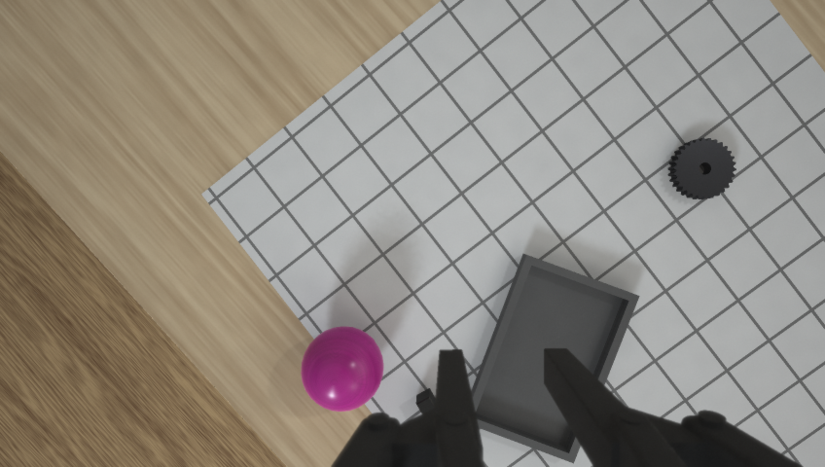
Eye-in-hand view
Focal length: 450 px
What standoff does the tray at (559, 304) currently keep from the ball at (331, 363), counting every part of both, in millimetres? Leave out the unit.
68
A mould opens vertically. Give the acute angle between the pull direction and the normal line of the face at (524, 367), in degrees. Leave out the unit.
0
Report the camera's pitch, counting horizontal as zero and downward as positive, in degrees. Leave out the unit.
87
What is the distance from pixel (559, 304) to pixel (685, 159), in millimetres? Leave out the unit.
135
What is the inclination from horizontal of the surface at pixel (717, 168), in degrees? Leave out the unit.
0
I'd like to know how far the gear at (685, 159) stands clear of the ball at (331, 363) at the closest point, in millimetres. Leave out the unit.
240
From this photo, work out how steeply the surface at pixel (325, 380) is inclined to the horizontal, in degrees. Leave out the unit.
12
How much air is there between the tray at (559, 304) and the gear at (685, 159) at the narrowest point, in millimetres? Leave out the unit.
79
